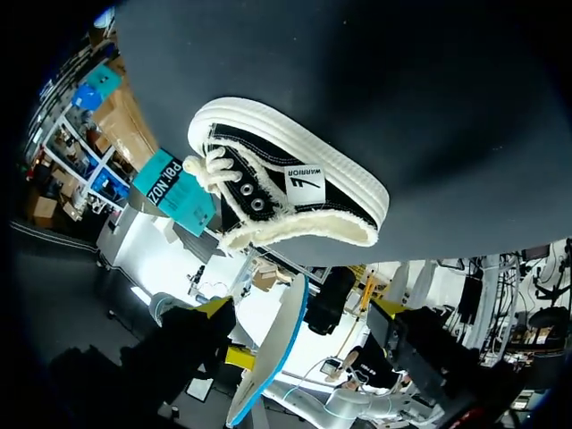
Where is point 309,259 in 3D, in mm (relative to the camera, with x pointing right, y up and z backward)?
(41, -110, -643)

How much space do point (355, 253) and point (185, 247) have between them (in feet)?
10.70

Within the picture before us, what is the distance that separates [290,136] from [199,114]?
0.369ft

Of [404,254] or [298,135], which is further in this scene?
[404,254]

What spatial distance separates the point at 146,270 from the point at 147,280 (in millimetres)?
189

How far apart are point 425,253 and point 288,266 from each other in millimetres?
1309

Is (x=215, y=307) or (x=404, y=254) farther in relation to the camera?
(x=404, y=254)

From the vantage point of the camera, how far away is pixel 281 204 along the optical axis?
0.490 feet

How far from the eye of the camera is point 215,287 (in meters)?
1.95

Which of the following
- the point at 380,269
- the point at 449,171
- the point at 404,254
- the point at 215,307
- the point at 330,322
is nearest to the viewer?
the point at 215,307

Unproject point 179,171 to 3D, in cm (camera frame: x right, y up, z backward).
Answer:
(-34.9, 16.7, -45.6)

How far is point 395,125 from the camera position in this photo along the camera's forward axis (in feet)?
0.36

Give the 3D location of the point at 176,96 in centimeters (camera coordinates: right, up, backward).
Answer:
(-18.7, 20.4, -19.0)

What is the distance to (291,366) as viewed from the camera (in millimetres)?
2736

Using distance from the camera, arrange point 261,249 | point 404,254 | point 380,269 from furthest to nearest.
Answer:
1. point 380,269
2. point 261,249
3. point 404,254

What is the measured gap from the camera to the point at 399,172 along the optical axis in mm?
147

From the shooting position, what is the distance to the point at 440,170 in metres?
0.12

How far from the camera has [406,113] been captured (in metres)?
0.10

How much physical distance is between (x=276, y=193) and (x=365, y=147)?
0.286 ft

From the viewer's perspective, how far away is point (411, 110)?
0.302 feet

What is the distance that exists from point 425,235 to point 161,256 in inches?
146.75

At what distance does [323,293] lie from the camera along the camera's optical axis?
200.2 cm

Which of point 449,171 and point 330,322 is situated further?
point 330,322
